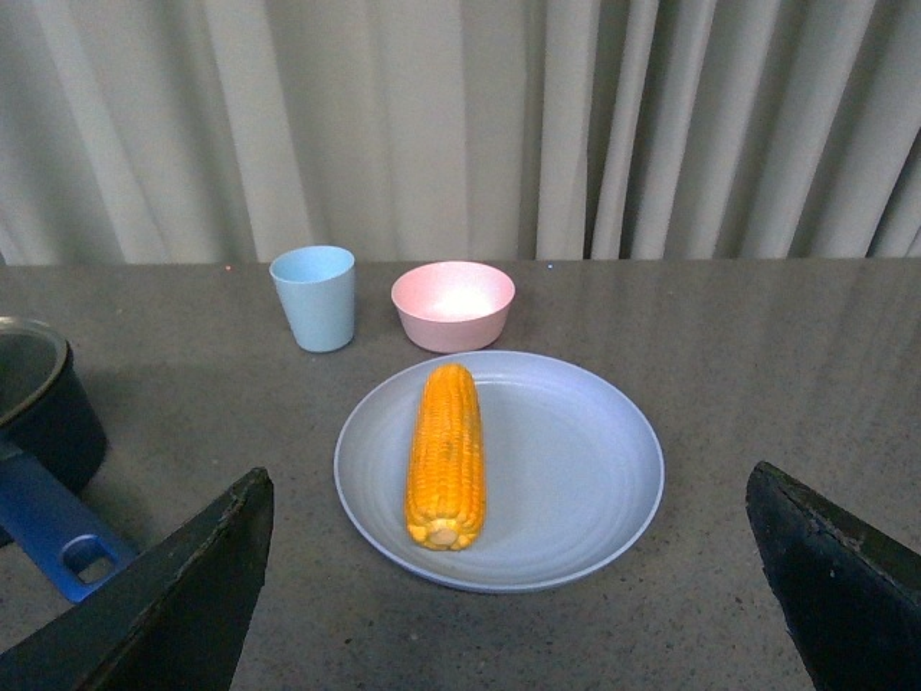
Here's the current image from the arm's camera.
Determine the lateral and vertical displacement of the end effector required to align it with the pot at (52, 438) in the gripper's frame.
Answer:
It's 277 mm left and 166 mm down.
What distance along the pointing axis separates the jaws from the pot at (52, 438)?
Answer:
Looks like 218 mm.
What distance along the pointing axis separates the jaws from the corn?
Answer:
Looks like 186 mm.
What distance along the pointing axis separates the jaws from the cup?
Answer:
Looks like 387 mm.
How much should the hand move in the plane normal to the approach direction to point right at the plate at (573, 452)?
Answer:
You'd move 74 mm right and 205 mm down.
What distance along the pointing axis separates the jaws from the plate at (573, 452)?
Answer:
Looks like 252 mm.
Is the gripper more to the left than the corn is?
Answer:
no
